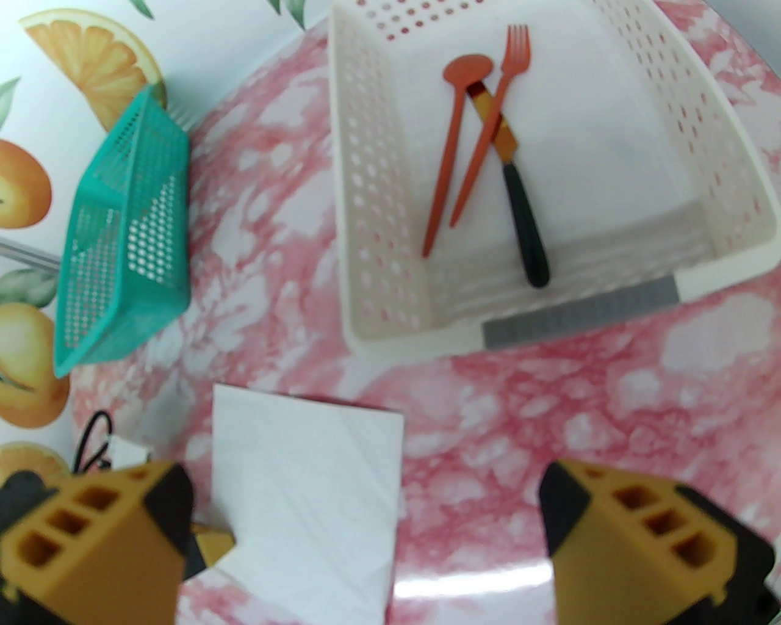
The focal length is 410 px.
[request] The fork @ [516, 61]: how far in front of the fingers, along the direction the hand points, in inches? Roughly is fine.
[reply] 10 in.
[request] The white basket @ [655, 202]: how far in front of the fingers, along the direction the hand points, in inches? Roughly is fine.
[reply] 5 in.
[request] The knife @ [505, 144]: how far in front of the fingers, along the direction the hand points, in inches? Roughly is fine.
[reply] 8 in.
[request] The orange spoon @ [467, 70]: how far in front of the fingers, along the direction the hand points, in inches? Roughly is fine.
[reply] 10 in.
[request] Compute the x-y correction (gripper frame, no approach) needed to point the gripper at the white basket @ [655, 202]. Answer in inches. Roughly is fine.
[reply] Right 7 in, up 2 in.
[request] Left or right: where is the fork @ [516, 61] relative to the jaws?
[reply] Right.
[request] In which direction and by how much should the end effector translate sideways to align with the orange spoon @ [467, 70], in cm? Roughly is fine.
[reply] Right 8 cm.
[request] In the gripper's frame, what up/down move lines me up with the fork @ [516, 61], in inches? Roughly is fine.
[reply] Up 5 in.
